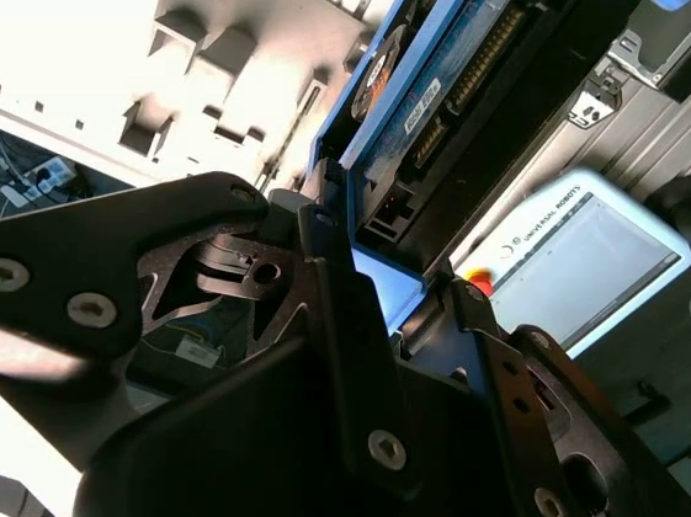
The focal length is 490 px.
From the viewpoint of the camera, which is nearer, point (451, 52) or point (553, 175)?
point (451, 52)

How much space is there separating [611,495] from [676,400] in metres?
2.390

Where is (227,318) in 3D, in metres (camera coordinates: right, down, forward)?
(-0.411, 0.207, 1.696)

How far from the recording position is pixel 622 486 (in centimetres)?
9.4

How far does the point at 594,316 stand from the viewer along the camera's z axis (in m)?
0.623

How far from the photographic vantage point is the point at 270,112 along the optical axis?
1.576 feet

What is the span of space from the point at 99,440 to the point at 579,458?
0.096 metres

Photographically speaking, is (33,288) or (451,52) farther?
(451,52)

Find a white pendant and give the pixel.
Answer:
(572, 252)

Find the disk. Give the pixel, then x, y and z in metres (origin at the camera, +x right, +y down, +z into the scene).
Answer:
(442, 80), at (0.026, -0.047, 0.127)

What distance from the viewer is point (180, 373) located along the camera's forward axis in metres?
1.827

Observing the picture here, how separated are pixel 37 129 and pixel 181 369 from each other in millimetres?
1461

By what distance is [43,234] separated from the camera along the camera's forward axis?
0.241 ft

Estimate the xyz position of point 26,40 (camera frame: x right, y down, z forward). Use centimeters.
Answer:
(-29.7, -20.3, 44.3)

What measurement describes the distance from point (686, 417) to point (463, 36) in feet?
8.311

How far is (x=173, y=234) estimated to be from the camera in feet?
0.290

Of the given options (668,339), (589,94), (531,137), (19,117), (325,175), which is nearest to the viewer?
(531,137)

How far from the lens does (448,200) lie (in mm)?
130

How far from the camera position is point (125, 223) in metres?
0.084

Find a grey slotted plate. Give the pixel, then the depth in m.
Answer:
(232,68), 0.335 m
